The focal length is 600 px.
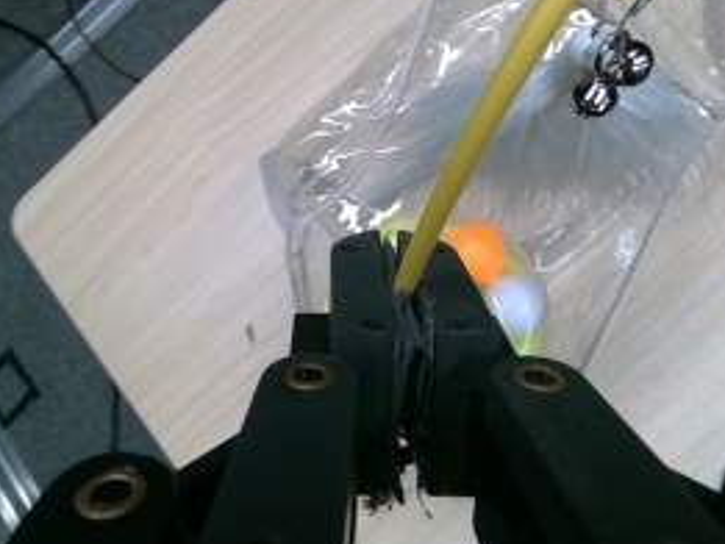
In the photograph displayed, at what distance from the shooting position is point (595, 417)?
0.07 meters

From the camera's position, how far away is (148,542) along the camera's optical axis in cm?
5.1

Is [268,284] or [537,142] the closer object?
[537,142]

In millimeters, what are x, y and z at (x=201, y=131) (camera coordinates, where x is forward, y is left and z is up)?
(467, 128, 111)

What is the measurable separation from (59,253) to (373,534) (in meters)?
0.33

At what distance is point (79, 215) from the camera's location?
1.578 feet

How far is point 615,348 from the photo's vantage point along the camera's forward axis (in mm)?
408

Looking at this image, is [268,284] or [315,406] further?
[268,284]

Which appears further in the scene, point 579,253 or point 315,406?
point 579,253

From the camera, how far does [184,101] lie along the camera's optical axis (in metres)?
0.47

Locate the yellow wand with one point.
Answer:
(498, 115)

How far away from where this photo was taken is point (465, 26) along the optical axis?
435 mm

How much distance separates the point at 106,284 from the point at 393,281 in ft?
1.38

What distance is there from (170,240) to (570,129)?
30.5 centimetres

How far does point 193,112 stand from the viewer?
469 millimetres

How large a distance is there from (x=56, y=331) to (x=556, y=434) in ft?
4.18

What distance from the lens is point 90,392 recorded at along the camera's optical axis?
114.8cm

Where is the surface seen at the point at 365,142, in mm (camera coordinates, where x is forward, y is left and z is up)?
(443, -2, 96)
